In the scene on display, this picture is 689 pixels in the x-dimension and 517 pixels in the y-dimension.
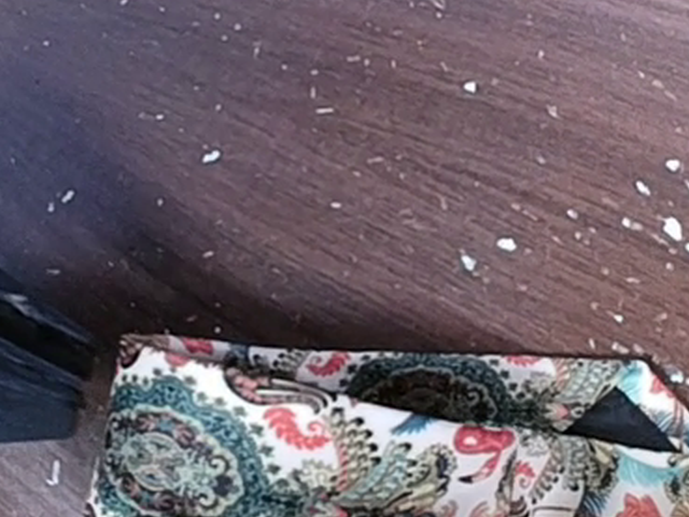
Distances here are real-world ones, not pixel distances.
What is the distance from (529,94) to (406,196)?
4.1 centimetres

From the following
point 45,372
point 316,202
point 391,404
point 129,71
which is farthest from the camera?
point 129,71

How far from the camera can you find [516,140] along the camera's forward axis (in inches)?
5.88

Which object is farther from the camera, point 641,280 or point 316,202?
point 316,202

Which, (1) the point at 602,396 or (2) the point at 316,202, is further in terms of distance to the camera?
(2) the point at 316,202

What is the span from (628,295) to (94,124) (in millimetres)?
160

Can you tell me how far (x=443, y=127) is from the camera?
0.509ft

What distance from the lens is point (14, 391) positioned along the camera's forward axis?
10.4cm

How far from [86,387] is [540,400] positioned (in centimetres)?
11.8

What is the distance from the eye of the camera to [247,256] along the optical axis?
161 mm

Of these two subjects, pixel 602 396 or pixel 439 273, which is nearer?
pixel 602 396

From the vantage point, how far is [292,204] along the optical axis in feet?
0.529

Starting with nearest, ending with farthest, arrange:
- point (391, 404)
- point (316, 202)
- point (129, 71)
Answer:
point (391, 404) < point (316, 202) < point (129, 71)

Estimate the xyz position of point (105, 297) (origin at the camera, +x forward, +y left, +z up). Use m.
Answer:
(0.170, 0.067, -0.012)

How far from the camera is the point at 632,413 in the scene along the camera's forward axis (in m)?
0.122

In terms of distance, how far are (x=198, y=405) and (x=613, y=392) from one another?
0.275 feet

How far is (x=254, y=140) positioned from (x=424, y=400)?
0.271 feet

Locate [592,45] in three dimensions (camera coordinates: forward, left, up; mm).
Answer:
(149, -65, 53)

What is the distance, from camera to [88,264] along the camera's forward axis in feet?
0.570

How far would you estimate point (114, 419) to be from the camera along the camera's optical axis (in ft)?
0.336

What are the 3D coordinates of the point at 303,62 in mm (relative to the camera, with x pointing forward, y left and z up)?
(170, 11, 54)

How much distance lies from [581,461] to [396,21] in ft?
0.394

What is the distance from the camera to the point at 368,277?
0.497 ft
